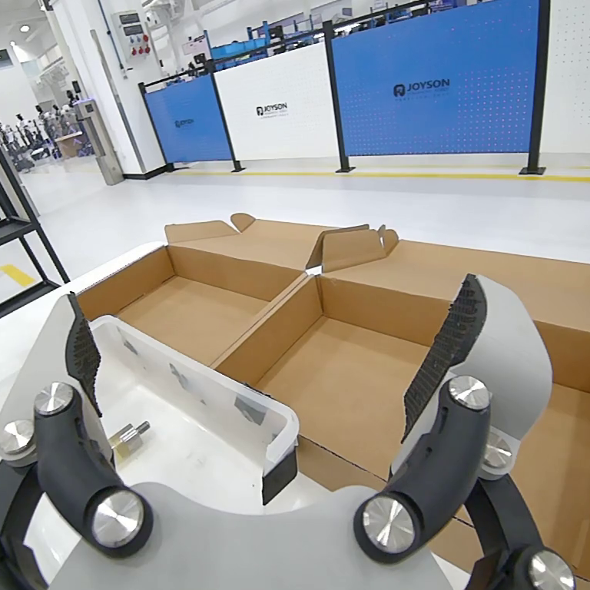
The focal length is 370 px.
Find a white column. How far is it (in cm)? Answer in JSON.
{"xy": [83, 6], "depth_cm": 346.4}
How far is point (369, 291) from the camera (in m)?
0.46
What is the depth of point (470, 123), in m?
2.55
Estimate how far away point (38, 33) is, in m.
4.94
